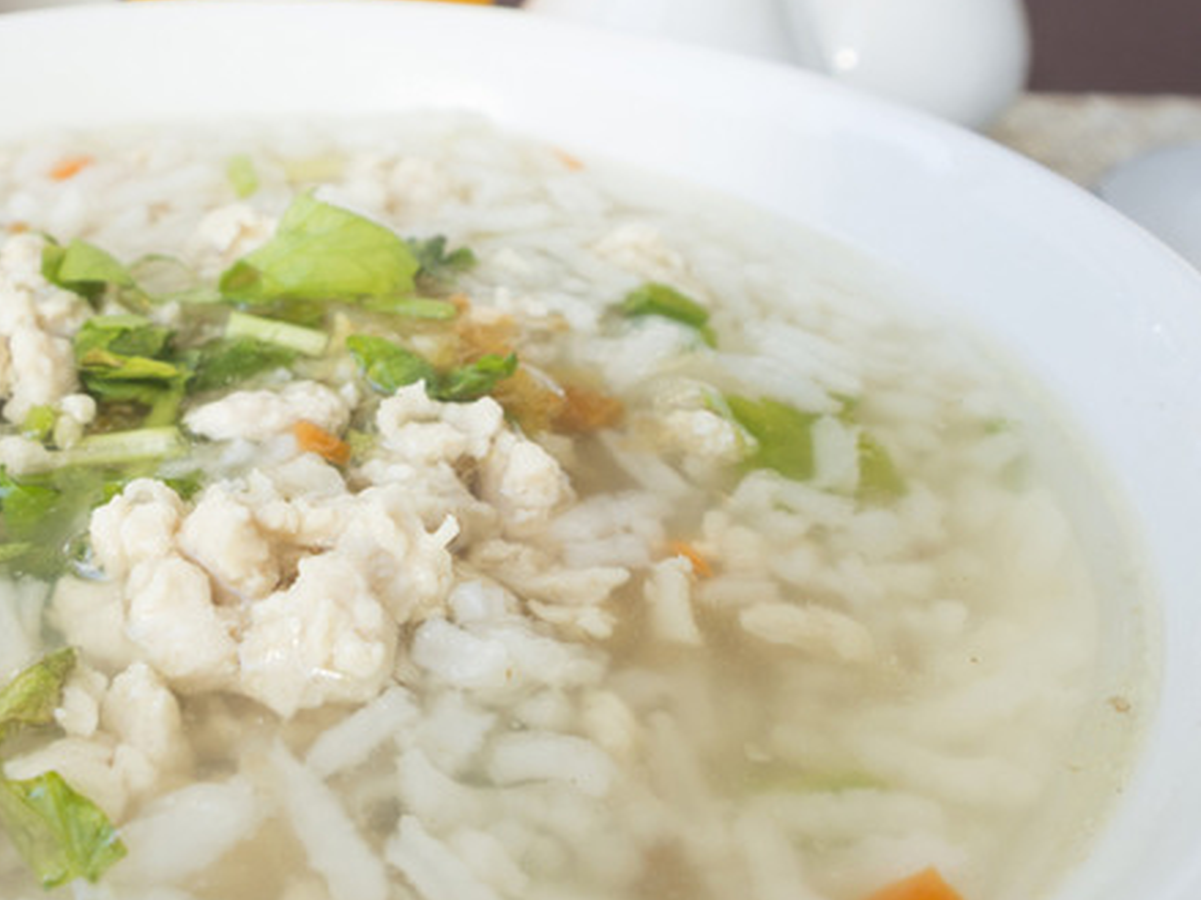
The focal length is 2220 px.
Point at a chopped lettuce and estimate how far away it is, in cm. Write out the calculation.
Pixel: (47, 794)
Opposite edges: (9, 682), (72, 879)
Size in pixels = √((72 − 9)² + (879 − 682)²) = 207 px
Physical size ≈ 1.6 cm
Distance = focal length × physical size / size in pixels = 2220 × 1.6 / 207 = 17.2 cm
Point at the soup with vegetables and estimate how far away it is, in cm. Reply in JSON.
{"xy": [261, 641], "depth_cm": 18.2}
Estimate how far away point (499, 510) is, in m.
0.203
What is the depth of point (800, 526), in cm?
20.5
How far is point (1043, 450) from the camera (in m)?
0.215
